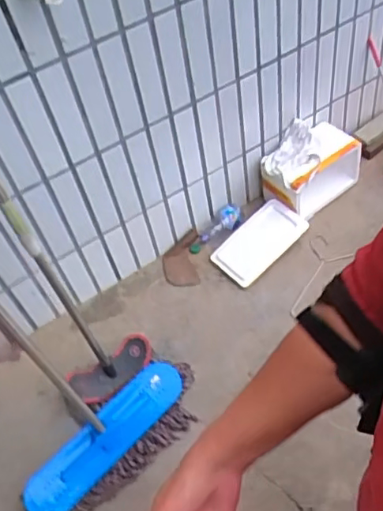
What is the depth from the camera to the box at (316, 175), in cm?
169.5
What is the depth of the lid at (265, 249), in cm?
168.2
